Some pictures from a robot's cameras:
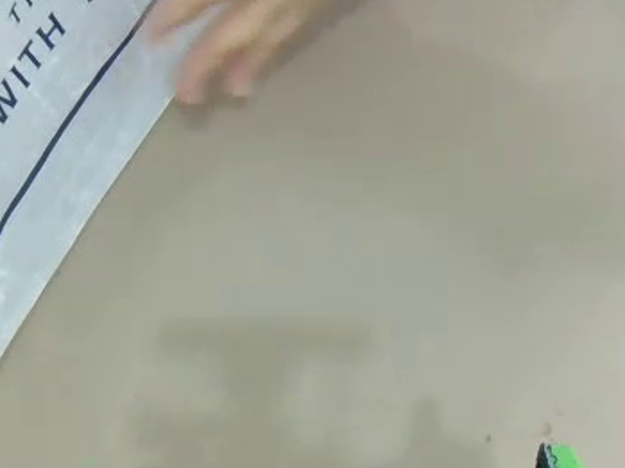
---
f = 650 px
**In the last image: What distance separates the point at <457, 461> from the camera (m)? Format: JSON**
{"result_m": 0.243}

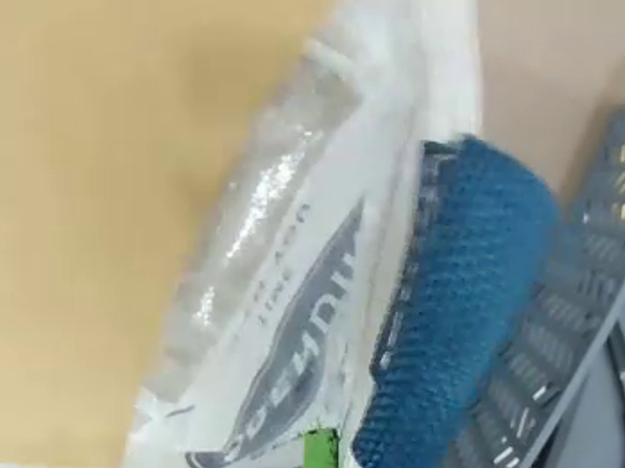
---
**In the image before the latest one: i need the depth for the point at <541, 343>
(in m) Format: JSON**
{"result_m": 0.258}

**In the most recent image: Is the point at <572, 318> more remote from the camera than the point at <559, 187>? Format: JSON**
{"result": false}

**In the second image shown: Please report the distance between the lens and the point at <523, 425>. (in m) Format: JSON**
{"result_m": 0.262}

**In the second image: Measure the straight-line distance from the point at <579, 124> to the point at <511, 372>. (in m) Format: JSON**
{"result_m": 0.151}

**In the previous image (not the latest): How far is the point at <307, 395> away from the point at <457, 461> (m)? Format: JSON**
{"result_m": 0.066}

